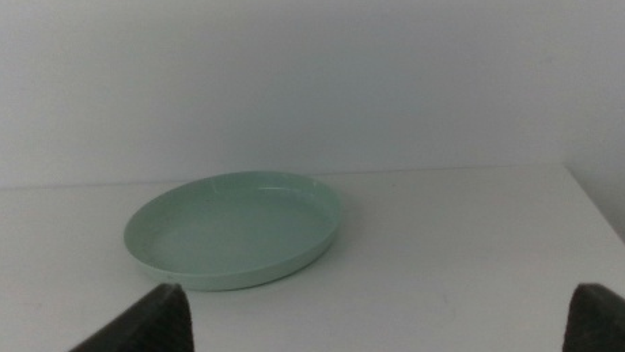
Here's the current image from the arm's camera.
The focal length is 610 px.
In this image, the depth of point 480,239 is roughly 51.8 centimeters.
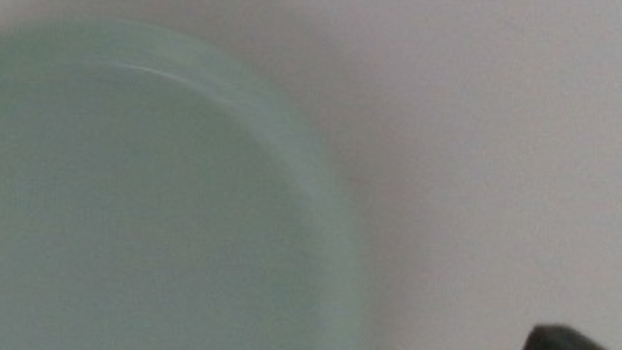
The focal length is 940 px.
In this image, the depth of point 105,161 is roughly 30.2 centimeters.
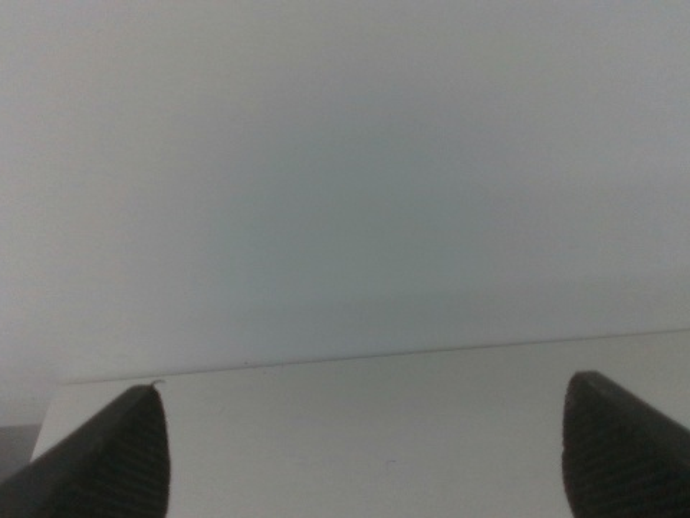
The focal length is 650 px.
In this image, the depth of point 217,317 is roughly 59.0 centimeters.
